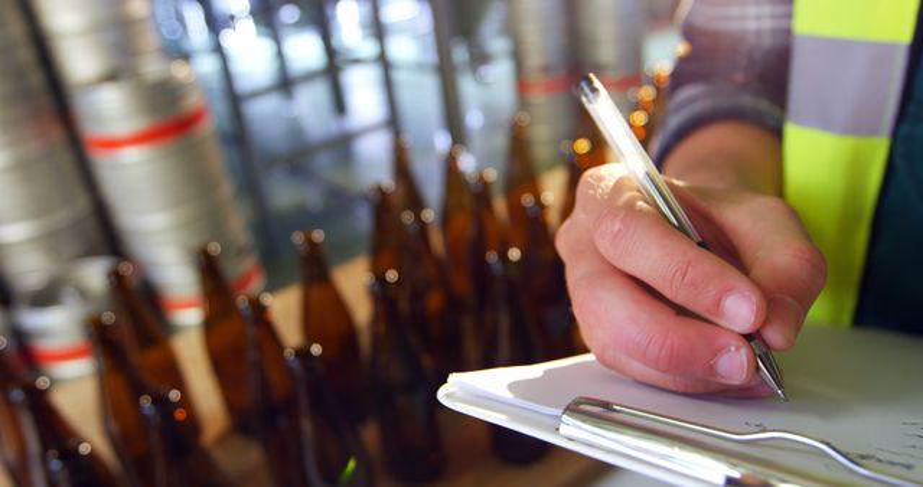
Is the separation between pixel (770, 326) and the camera under 100 centimeters? Answer yes or no.

Yes.

Determine whether the brown glass bottle @ (509, 352) or pixel (700, 371) is closer to the camera.

Pixel (700, 371).

How far is the brown glass bottle @ (509, 352) from pixel (782, 334)? Roughly is fine.

48 centimeters.

Quick check: how far is pixel (476, 343) from pixel (770, 326)? Roughly is fine.

51 centimeters.

Guess how far pixel (476, 343) is from the lens. Roughly is fine.

104 centimeters.

Find the distance between pixel (782, 334) and the camera. Roughly is fine.

56 centimeters.

